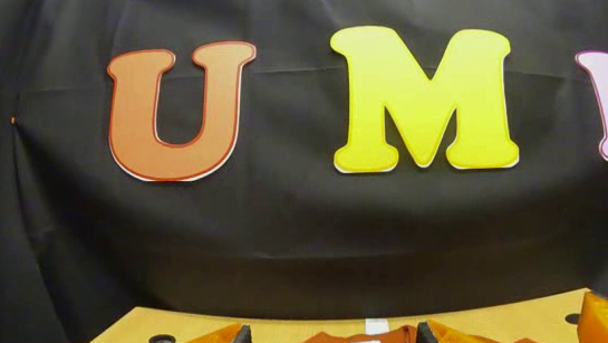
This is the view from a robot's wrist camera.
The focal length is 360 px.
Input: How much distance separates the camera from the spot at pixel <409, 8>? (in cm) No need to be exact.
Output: Somewhere near 55 cm.
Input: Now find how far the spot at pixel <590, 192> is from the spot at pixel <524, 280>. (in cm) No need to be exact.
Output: Somewhere around 23 cm.
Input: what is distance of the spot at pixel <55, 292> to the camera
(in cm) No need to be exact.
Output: 61 cm, roughly.
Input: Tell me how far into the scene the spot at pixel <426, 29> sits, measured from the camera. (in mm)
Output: It's about 546 mm away.
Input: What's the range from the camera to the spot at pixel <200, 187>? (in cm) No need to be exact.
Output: Somewhere near 59 cm.
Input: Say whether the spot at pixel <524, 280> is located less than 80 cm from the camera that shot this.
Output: yes
